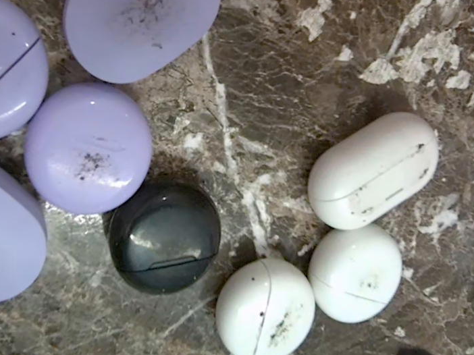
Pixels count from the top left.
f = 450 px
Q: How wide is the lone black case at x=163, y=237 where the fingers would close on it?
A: 4.7 cm.
